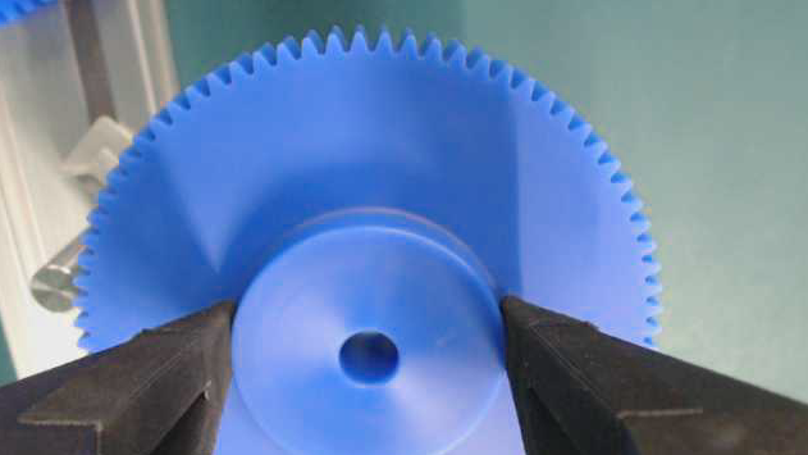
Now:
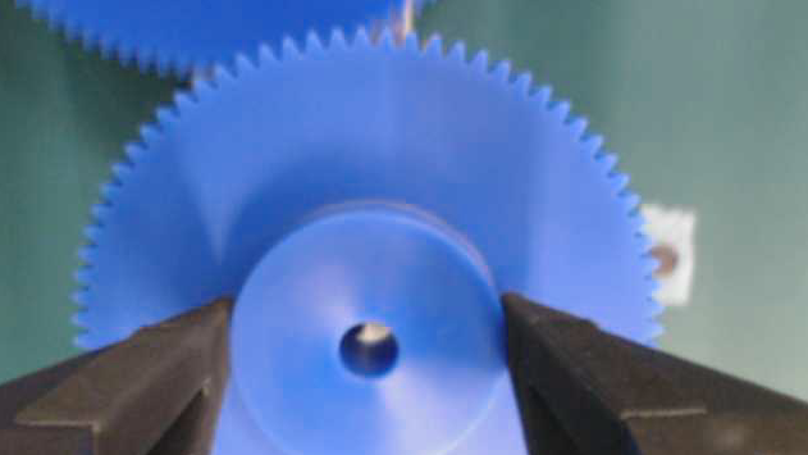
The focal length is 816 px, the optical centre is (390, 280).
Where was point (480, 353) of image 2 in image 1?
moved
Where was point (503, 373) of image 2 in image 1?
moved
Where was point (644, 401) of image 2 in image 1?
on the gripper
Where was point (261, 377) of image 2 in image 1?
moved
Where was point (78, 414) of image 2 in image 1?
on the gripper
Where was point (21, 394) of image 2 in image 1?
on the gripper
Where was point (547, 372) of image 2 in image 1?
on the gripper
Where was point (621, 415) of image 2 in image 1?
on the gripper
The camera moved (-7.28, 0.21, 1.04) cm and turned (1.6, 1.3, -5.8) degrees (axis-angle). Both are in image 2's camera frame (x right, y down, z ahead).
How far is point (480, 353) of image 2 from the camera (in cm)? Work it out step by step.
In image 1: it moved, so can't triangulate
Depth by eye ≈ 14.9 cm
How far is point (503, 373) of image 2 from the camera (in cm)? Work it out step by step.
In image 1: it moved, so can't triangulate
Depth by eye ≈ 15.0 cm
